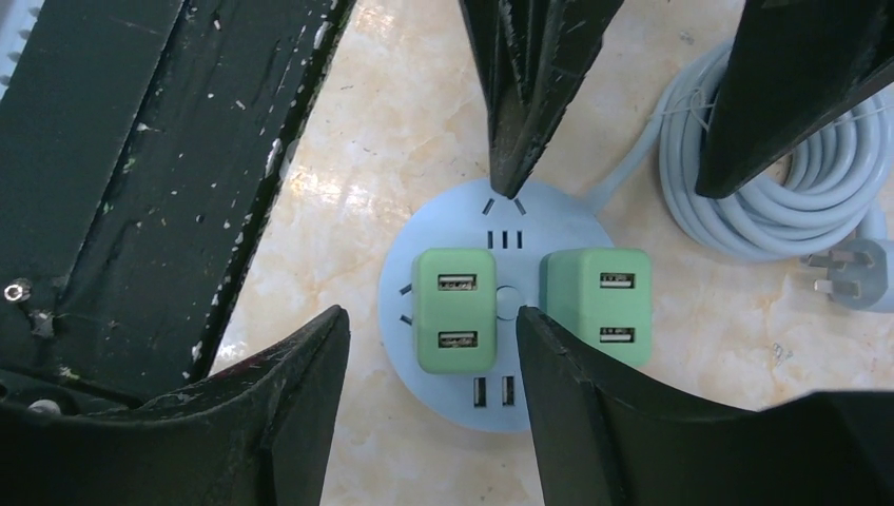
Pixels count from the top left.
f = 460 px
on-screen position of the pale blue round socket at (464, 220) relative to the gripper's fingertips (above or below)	Above.
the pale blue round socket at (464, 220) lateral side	Right.
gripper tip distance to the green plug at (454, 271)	18mm.
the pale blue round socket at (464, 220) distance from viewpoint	192mm.
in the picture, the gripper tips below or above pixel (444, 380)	Above.
